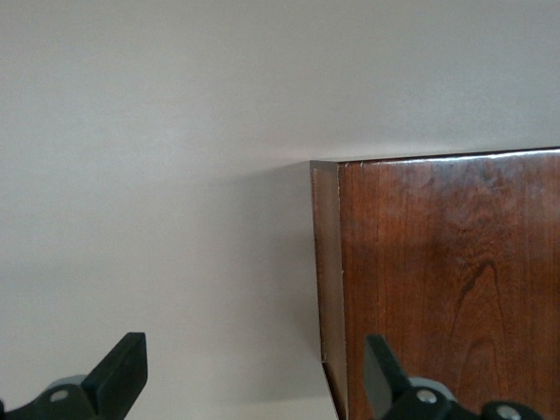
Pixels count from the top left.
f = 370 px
distance camera point [144, 287]
Answer in inches. Answer: 23.5 in.
Let me know the depth of point [279, 31]. Answer in inches. Answer: 21.8 in.
Compute the depth of point [198, 90] in camera coordinates. Answer in inches. Answer: 22.0 in.
How far apart, point to point, are point [541, 19] and point [279, 31]? Answer in inches. Answer: 15.9 in.
